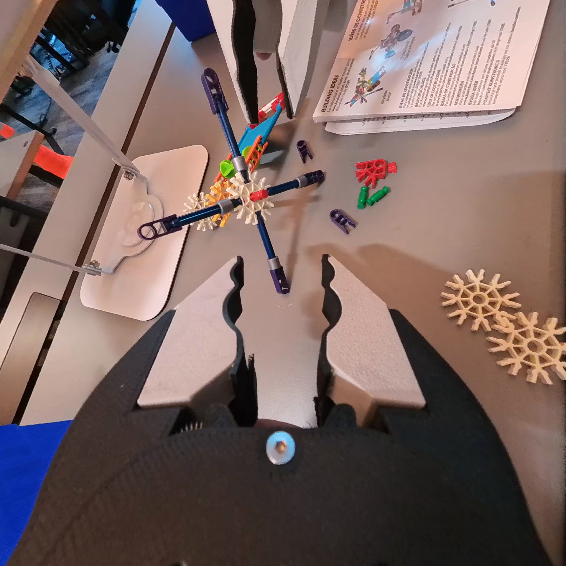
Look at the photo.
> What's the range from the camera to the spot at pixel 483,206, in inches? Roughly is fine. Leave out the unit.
6
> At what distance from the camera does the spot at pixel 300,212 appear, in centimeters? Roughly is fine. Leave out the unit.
22
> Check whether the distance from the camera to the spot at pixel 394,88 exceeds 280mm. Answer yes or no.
No.
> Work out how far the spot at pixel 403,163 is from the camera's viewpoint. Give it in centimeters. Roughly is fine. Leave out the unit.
19
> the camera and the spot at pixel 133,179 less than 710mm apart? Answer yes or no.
Yes.
